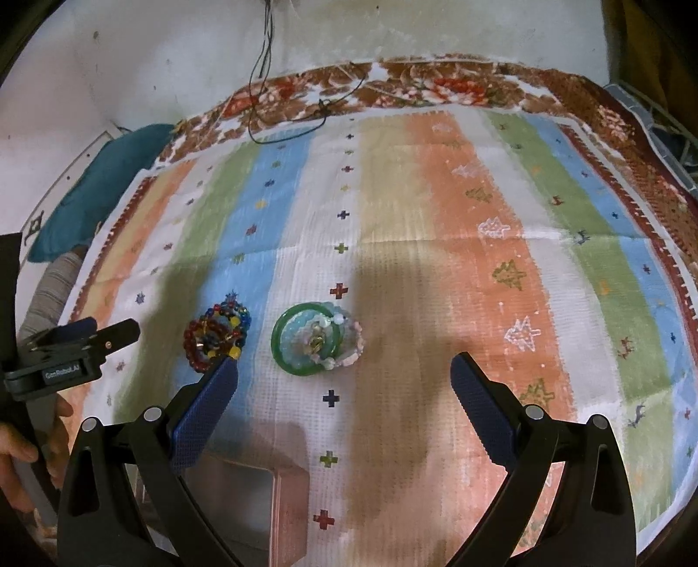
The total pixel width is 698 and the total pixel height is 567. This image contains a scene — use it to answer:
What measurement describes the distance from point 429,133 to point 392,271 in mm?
335

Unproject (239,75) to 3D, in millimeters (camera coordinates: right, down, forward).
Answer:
(-376, -726, 658)

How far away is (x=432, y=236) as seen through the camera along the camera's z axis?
0.301m

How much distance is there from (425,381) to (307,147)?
468 millimetres

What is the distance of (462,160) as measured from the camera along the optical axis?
1.246 feet

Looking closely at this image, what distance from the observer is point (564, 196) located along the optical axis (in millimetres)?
304

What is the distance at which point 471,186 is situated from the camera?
34.0 centimetres

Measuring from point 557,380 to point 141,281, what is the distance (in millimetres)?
592

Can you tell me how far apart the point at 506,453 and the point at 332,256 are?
27.6 centimetres

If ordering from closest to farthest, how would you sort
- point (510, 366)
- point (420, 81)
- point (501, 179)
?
point (510, 366)
point (501, 179)
point (420, 81)

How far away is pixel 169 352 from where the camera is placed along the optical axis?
0.915 feet

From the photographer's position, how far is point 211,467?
142 millimetres

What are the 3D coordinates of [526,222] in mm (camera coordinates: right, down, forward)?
(234, -82, 288)

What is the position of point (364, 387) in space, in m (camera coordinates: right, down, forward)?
(0.014, 0.089, 0.224)

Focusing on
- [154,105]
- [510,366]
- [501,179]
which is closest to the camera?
[510,366]

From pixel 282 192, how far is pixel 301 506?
41.8 cm

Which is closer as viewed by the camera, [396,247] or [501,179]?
[396,247]

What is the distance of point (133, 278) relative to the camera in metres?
0.377

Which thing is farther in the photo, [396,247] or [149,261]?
[149,261]

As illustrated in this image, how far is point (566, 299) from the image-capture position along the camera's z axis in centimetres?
22.3

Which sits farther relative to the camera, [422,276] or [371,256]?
[371,256]

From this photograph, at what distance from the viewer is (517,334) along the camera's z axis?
8.68 inches

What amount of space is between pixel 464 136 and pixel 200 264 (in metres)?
0.513
